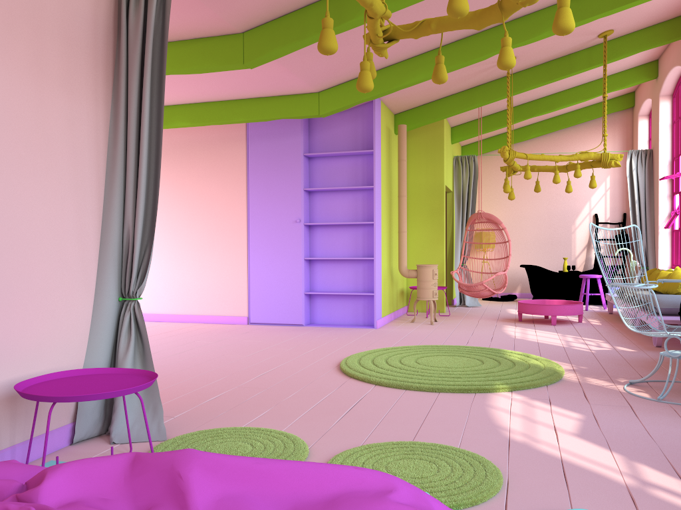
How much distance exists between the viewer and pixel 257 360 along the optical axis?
554 centimetres

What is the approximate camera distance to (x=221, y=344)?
650 centimetres

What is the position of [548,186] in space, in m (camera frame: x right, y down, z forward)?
(4.31, -1.55, 12.22)

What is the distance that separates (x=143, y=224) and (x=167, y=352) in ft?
9.31

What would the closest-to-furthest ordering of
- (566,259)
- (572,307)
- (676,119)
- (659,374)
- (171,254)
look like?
(659,374) < (572,307) < (171,254) < (676,119) < (566,259)

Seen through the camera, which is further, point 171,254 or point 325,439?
point 171,254

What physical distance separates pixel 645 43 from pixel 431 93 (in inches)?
113

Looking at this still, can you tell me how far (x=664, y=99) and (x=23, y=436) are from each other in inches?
400

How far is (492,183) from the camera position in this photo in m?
12.5

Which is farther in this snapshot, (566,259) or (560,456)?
(566,259)

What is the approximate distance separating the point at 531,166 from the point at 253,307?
15.0ft

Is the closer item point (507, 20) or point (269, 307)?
point (507, 20)

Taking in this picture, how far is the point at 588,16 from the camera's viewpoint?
6.18 m

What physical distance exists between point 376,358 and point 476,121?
6478 millimetres

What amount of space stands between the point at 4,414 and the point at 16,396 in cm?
10

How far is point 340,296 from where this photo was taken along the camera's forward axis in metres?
8.11

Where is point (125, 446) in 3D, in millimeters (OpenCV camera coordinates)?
(-1142, 983, 3131)

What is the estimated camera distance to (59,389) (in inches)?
103

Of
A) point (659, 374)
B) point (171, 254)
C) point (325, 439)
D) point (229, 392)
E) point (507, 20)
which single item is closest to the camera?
point (325, 439)

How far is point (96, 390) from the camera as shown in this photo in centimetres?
259

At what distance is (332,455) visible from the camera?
9.74ft

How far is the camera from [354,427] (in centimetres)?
345

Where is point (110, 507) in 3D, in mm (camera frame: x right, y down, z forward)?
(-591, 632, 1517)
